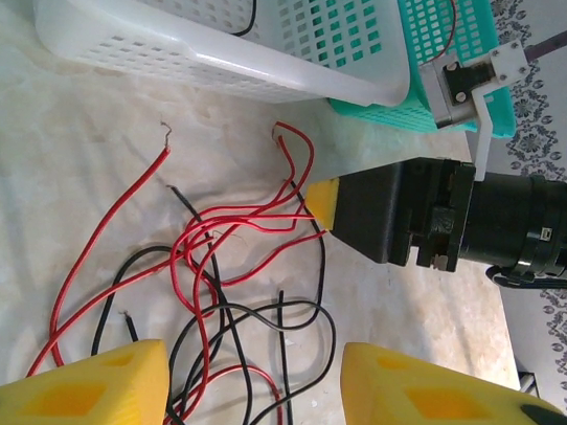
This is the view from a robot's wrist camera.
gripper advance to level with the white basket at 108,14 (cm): 9.0
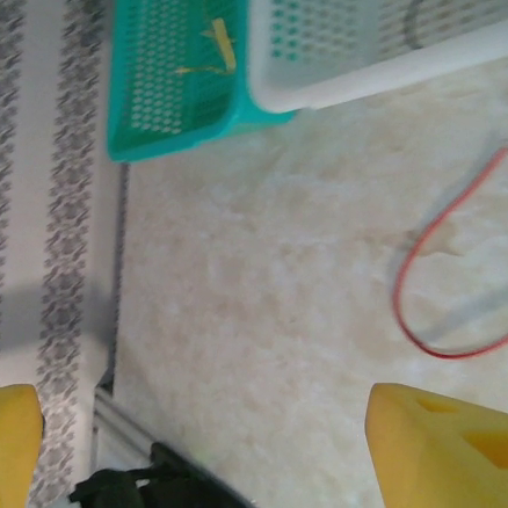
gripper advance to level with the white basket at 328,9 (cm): 34.5
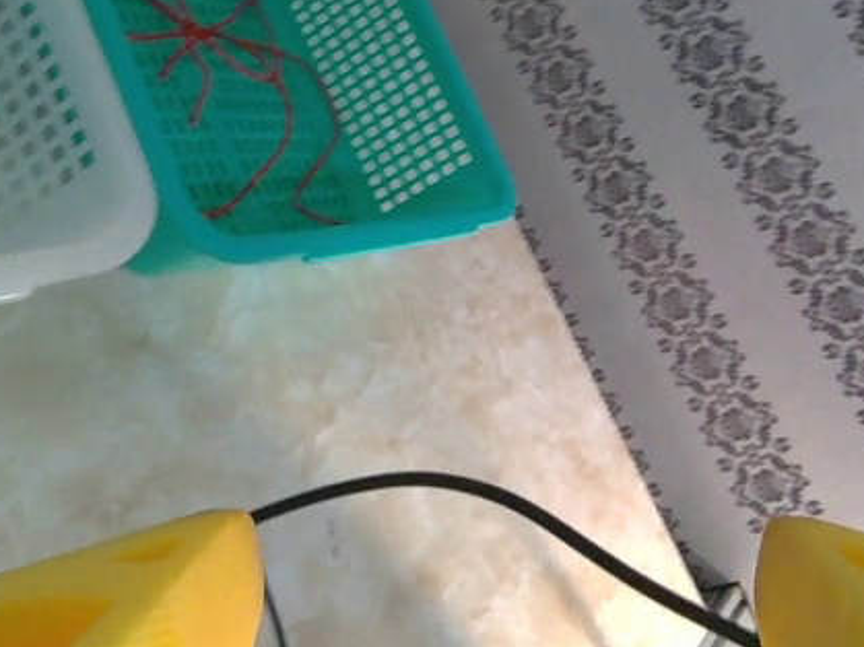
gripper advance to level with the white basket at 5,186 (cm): 25.6
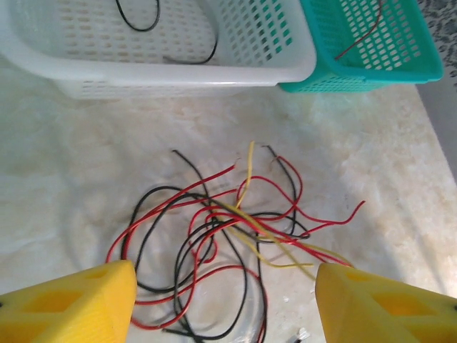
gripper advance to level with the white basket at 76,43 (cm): 23.4
